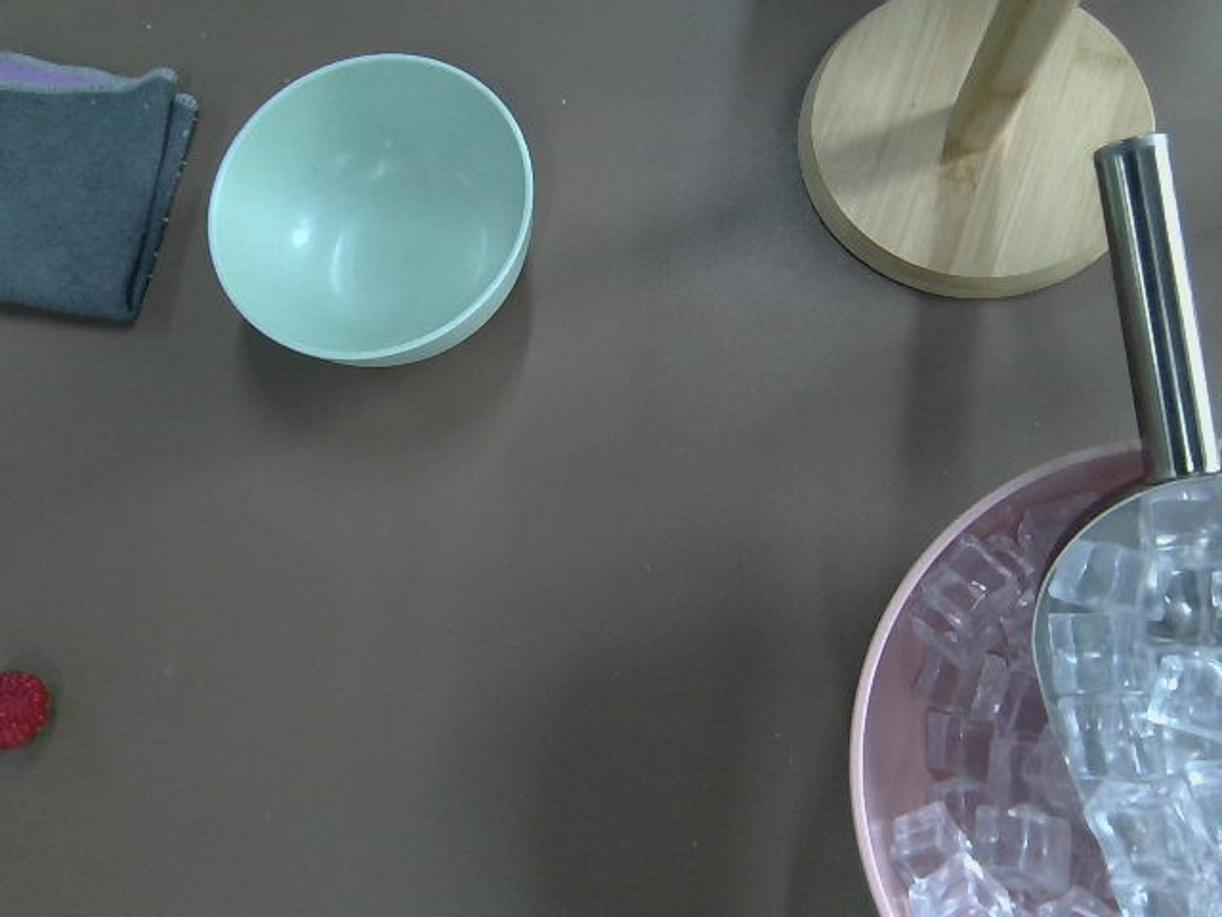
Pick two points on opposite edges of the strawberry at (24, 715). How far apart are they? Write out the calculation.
True span ≈ 2.9 cm
Opposite edges: (24, 673), (24, 744)
Span in the image = 744 - 673 = 71 px
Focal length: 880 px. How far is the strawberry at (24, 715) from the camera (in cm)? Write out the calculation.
Depth = focal length · true span / span in the image = 880 · 2.9 / 71 = 35.9 cm
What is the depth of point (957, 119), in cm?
36.8
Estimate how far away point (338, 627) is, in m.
0.377
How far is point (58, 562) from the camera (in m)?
0.396
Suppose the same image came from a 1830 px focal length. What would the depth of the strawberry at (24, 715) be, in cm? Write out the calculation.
Depth = focal length · true span / span in the image = 1830 · 2.9 / 71 = 74.7 cm
